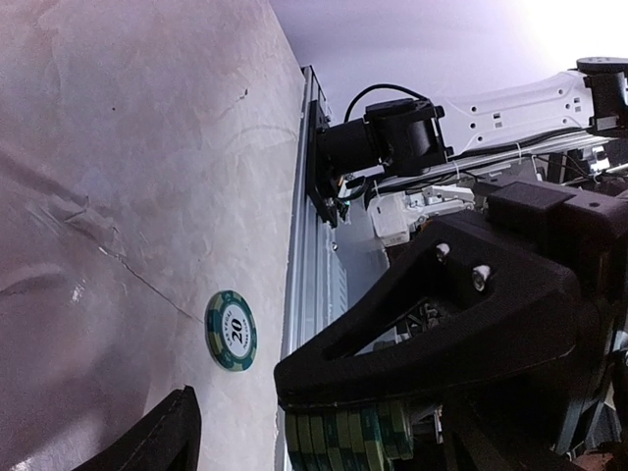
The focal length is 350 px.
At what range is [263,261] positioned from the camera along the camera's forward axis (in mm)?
216

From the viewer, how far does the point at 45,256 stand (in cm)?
7.7

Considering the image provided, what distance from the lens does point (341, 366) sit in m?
0.083

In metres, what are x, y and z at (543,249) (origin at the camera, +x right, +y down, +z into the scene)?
(0.064, 0.004, 0.083)

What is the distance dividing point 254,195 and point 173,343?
12.6cm

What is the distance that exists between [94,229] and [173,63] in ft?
0.361

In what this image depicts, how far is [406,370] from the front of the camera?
0.244 ft

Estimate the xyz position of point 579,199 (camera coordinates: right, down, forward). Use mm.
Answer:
(72, -10, 75)

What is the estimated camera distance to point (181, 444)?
0.080 m

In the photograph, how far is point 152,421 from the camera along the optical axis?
0.071 metres

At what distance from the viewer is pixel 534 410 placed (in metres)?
0.089

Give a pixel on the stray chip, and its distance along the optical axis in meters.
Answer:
[232,331], 0.157 meters

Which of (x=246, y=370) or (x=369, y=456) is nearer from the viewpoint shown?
(x=369, y=456)

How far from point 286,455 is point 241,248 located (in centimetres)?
12.5

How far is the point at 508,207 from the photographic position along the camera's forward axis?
95mm

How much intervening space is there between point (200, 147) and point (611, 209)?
0.178 m

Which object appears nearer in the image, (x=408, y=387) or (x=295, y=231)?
(x=408, y=387)
